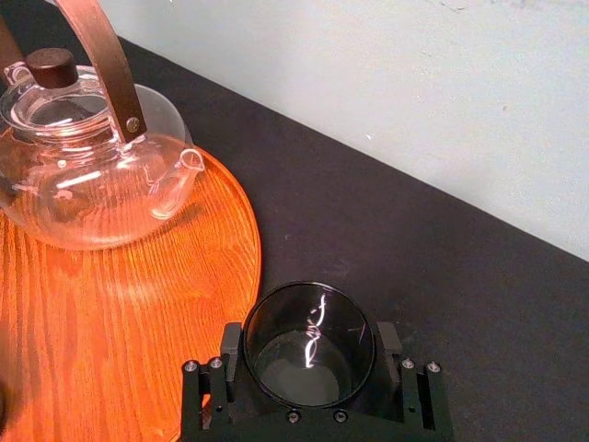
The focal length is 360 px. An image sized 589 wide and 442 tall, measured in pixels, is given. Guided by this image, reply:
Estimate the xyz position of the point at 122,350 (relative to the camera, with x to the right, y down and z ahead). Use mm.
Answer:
(-109, 77, 225)

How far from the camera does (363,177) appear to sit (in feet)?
1.150

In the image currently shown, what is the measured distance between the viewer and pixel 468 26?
254mm

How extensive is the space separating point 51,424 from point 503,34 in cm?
36.8

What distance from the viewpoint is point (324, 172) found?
353mm

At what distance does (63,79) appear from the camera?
8.86 inches

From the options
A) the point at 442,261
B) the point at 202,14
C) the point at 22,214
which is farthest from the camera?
the point at 202,14

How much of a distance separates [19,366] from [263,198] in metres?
0.207

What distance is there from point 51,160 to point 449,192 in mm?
323

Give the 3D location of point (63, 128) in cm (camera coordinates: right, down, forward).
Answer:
(-14.5, -6.1, 22.4)

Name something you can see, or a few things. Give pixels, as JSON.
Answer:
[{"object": "glass", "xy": [309, 313]}]

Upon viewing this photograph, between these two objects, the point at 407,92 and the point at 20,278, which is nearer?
the point at 20,278

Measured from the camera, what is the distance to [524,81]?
253mm

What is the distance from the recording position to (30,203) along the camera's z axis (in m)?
0.237

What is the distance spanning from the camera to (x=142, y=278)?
26.0 cm

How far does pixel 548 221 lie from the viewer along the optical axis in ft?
0.985

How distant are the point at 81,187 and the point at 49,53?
3.35 inches

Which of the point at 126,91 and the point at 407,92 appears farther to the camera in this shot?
the point at 407,92
